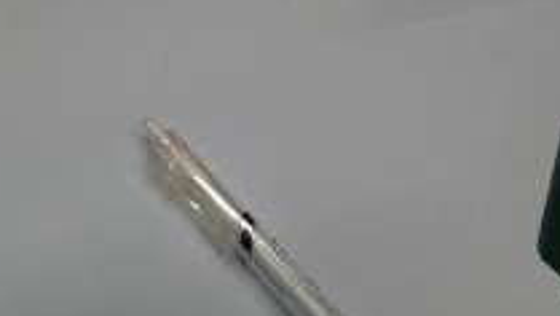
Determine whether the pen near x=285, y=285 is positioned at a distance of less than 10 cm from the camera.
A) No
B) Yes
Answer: A
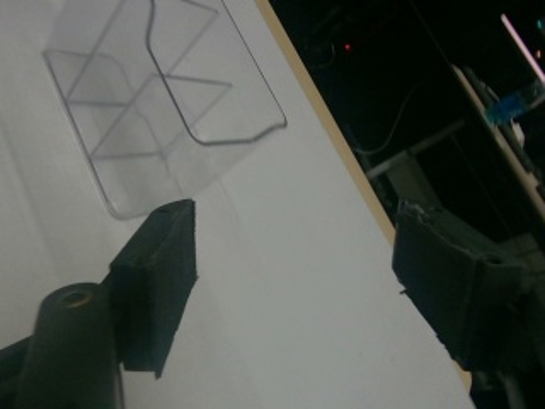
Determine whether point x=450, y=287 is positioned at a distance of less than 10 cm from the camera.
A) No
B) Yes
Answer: B
